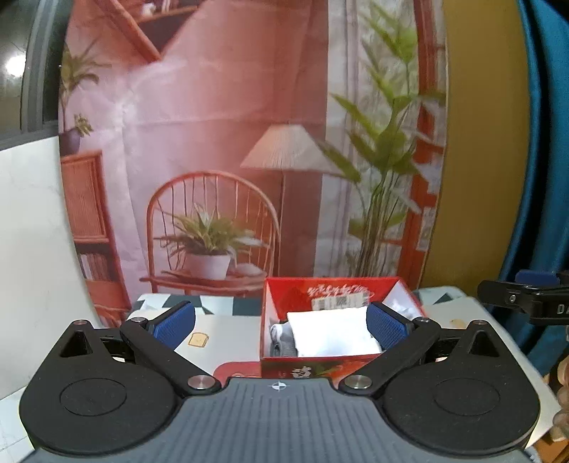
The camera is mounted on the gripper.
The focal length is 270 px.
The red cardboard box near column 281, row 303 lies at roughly 58 centimeters from the camera.
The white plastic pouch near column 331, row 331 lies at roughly 43 centimeters from the camera.
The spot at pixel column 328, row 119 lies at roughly 66 centimeters from the camera.
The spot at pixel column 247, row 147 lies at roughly 68 centimeters from the camera.
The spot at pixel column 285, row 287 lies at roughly 57 centimeters from the camera.
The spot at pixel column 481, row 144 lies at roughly 61 centimeters from the camera.
